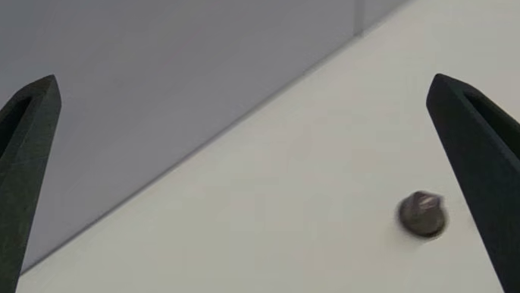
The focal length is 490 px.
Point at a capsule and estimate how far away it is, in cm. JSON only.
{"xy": [422, 212], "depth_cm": 35.5}
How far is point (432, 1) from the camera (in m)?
0.508
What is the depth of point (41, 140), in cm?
10.6
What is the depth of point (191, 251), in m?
0.405
